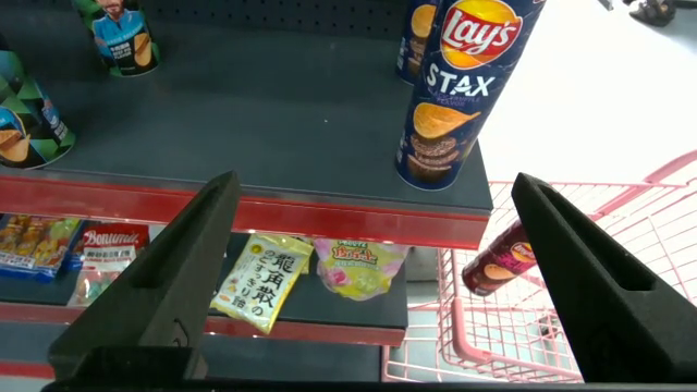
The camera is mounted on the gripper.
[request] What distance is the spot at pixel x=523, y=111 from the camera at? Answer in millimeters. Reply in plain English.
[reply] Relative to the camera, the spot at pixel x=523, y=111 sits at a depth of 1827 mm.
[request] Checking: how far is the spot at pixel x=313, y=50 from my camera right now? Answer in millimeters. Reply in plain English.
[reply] The spot at pixel x=313, y=50 lies at roughly 493 mm from the camera.
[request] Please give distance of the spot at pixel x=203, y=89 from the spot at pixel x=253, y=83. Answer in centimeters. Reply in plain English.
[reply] In the real scene, the spot at pixel x=203, y=89 and the spot at pixel x=253, y=83 are separated by 5.8 cm, point to point.
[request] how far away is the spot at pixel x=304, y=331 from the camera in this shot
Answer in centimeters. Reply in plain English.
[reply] The distance between the lens and the spot at pixel x=304, y=331 is 68.3 cm.
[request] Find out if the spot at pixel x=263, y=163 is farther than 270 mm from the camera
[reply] yes
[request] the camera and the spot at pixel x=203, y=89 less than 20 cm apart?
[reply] no
